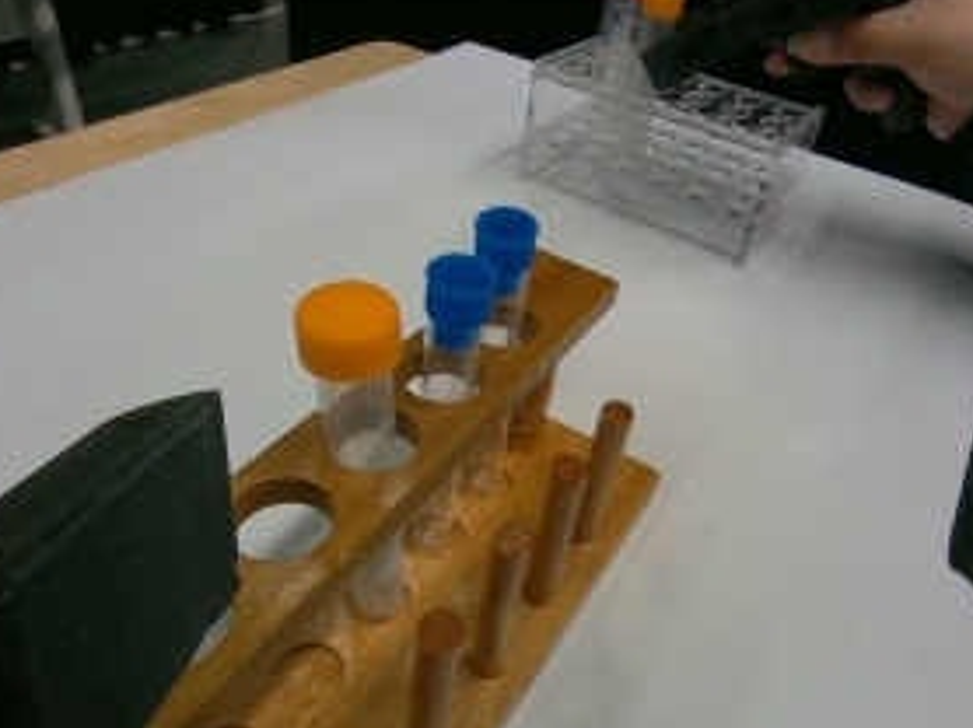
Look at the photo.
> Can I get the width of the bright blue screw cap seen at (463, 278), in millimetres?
About 14 mm, judging by the image.
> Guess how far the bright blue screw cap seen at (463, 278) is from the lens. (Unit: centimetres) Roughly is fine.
Roughly 18 cm.
